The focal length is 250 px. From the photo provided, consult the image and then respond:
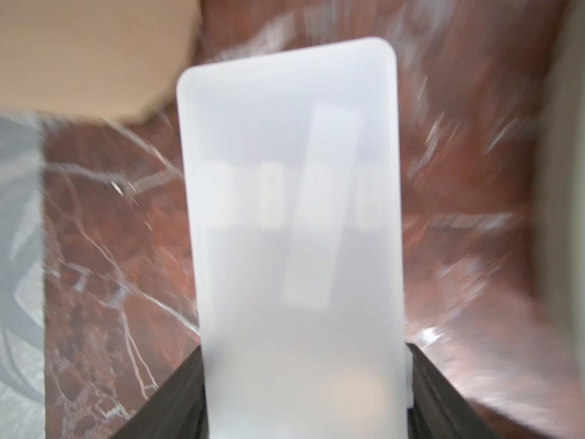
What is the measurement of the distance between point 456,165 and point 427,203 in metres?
0.028

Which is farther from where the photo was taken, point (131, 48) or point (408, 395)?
point (131, 48)

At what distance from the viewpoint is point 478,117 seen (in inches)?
5.70

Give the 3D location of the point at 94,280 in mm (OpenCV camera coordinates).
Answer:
(-191, 56, 251)

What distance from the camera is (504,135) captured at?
0.463 ft

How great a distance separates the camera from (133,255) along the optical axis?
23.4cm

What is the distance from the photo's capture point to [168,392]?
7.2 centimetres

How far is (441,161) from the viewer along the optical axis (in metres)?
0.152

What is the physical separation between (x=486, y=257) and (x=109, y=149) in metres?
0.311

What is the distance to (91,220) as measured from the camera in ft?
0.808

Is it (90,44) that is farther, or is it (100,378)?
(100,378)

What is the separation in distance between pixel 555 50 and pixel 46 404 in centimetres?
52.6

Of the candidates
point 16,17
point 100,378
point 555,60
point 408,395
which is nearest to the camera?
point 408,395

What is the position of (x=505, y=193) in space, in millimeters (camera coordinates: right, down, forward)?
(131, -15, 143)

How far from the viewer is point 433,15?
0.485ft

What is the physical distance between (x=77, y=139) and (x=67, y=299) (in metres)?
0.151

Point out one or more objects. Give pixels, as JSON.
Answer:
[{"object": "frosted white pencil case", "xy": [291, 213]}]

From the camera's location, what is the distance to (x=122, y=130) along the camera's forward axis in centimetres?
22.7
